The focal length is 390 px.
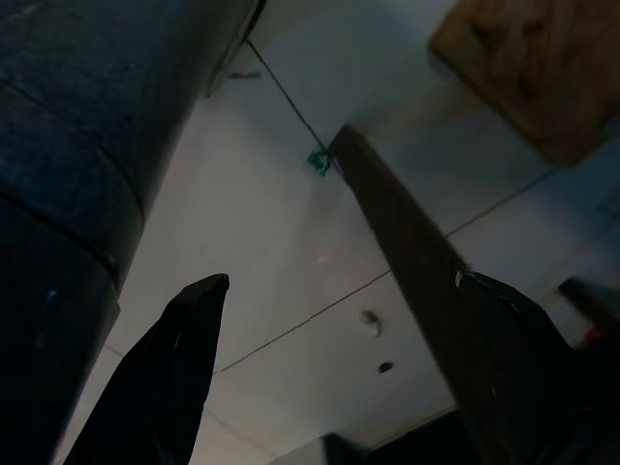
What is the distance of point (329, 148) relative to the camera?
2.091 ft

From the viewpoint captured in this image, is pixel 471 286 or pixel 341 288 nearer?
pixel 471 286

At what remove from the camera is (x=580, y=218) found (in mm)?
797

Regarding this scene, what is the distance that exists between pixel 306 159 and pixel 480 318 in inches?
23.13

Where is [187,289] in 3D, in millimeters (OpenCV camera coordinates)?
(-32, 15, 101)

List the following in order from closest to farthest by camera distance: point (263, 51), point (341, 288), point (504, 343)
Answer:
point (504, 343) < point (263, 51) < point (341, 288)

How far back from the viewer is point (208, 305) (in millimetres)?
96

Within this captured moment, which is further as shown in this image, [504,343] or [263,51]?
[263,51]

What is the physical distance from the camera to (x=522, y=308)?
0.09 m

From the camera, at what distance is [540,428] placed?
0.248 feet

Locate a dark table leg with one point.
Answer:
(407, 252)

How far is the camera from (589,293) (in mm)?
837

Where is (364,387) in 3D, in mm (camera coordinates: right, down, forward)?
(121, 356, 881)

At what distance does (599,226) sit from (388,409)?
1.978 ft

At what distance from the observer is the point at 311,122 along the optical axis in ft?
2.00

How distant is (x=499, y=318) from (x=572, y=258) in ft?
2.91

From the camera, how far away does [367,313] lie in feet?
2.68

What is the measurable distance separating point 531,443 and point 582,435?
0.039ft
